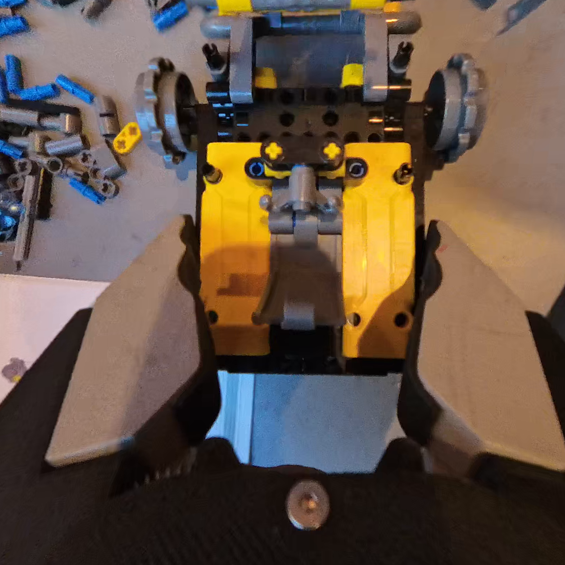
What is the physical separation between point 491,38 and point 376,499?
0.621 ft

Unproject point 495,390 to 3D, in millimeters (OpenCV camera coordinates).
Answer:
(41, 20, 68)

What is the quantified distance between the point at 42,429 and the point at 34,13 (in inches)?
7.29

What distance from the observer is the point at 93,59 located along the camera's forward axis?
6.41 inches

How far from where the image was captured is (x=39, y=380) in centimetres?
7.7

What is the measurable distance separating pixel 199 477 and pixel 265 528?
1.2cm

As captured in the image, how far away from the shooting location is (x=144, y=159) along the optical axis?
170 millimetres

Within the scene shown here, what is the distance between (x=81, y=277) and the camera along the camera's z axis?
18.2 cm

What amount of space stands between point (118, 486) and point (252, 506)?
0.023m

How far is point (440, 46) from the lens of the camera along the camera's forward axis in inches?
5.91

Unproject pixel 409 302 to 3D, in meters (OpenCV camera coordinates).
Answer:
(0.044, 0.006, 0.120)

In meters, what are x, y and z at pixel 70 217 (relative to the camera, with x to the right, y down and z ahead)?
(-0.098, -0.032, 0.177)

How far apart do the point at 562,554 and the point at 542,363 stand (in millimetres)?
36

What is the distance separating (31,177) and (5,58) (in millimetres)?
52

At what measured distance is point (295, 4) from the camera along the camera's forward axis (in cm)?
8.1

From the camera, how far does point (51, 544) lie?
5.5cm

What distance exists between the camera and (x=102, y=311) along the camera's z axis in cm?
9.2

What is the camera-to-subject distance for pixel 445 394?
0.068 meters
